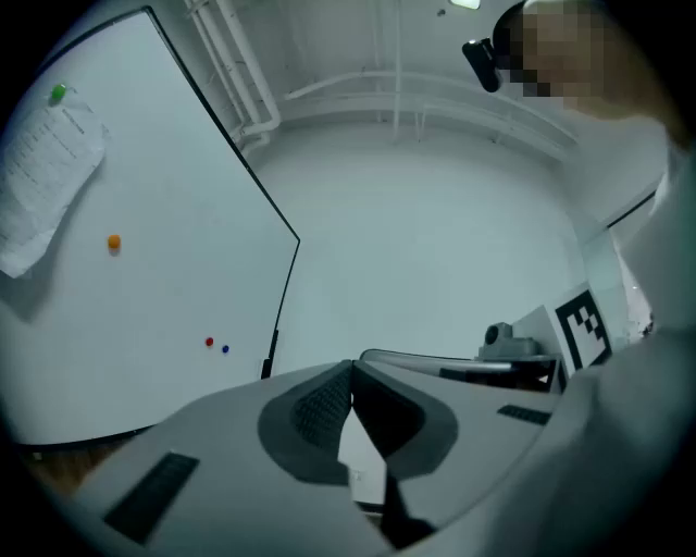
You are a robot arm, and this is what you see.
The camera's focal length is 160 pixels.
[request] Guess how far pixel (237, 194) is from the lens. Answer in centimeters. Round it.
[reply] 47
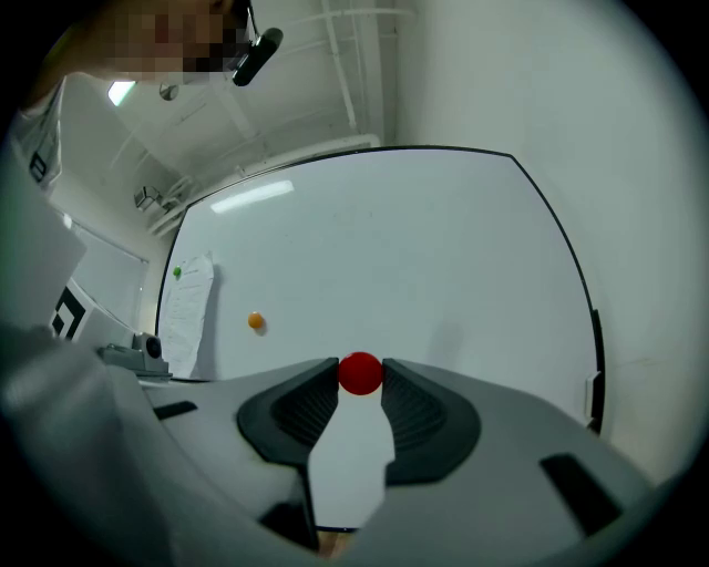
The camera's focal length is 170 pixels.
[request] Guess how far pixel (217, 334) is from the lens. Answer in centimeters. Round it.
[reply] 27
